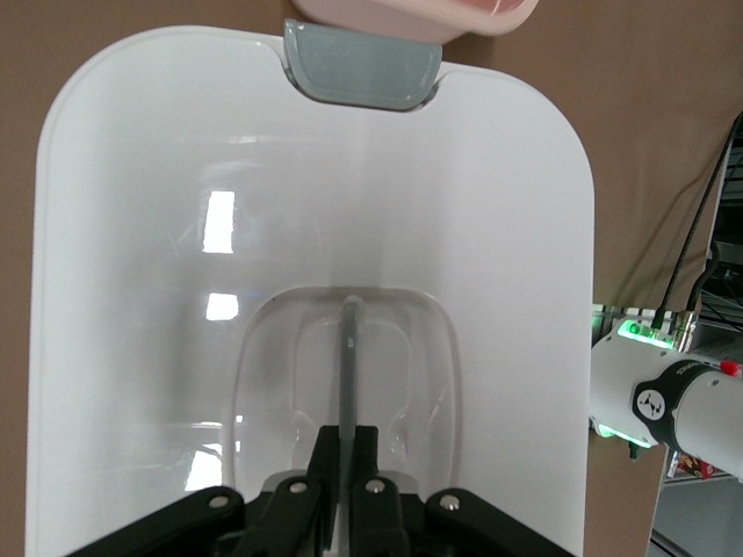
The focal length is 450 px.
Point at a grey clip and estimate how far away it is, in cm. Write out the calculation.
Location: (339, 66)
Endpoints: (287, 57), (434, 82)
Size in the image = sqrt((434 - 287)**2 + (82 - 57)**2) = 149 px
True size ~ 5.6 cm
Depth = focal length * true size / size in the image = 450 * 5.6 / 149 = 16.9 cm
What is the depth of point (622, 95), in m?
0.592
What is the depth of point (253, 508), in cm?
11.4
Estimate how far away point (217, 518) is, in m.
0.104
